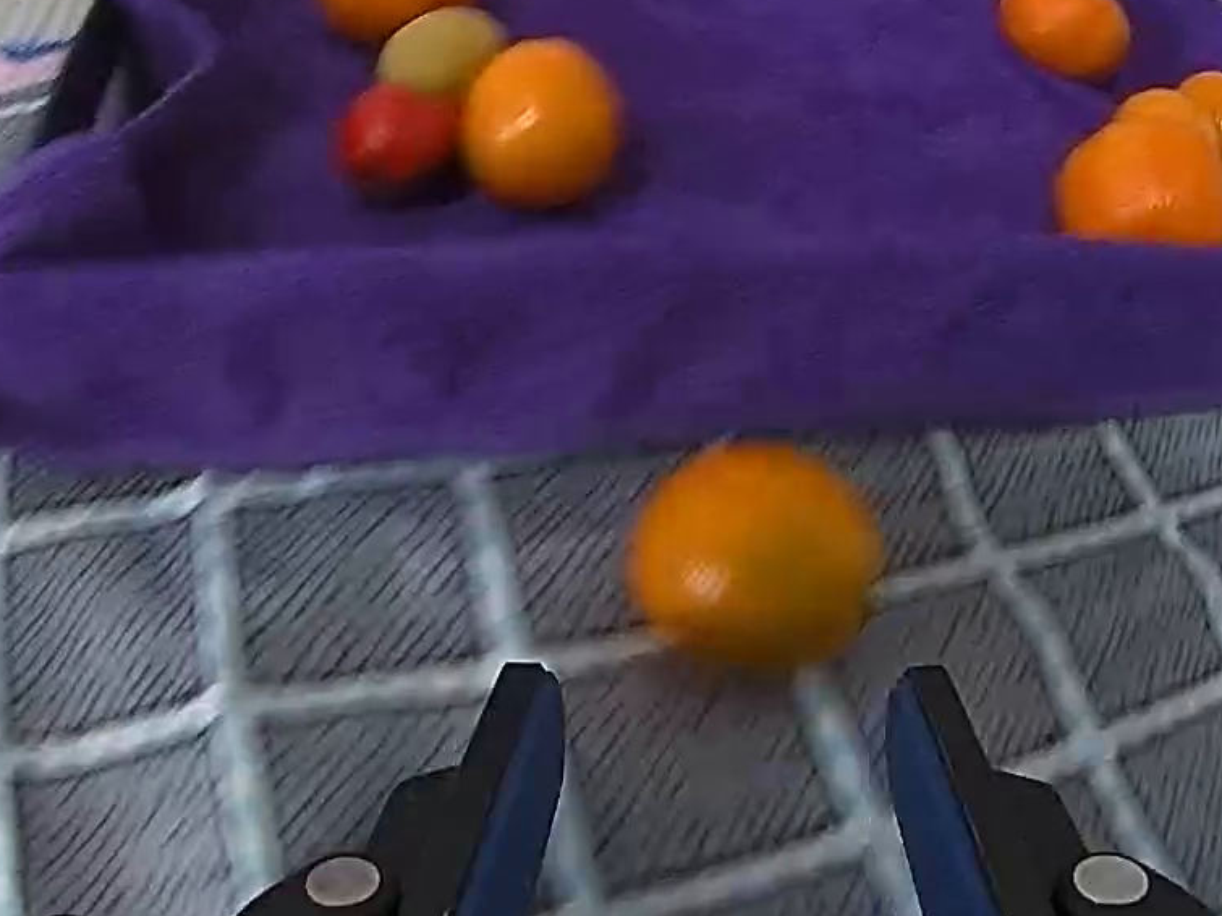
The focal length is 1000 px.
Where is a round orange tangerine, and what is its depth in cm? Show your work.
Position in the image: (756, 555)
Edges: (629, 538), (882, 572)
Apparent size = sqrt((882 - 629)^2 + (572 - 538)^2) = 255 px
Actual size ≈ 3.5 cm
Depth = focal length * actual size / apparent size = 1000 * 3.5 / 255 = 13.7 cm
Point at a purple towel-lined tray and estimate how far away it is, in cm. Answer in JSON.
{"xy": [708, 318], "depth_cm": 15.0}
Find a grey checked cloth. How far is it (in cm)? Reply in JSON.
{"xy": [173, 609], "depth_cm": 12.8}
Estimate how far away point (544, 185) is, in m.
0.181
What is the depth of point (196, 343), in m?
0.127
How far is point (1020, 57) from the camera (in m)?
0.273
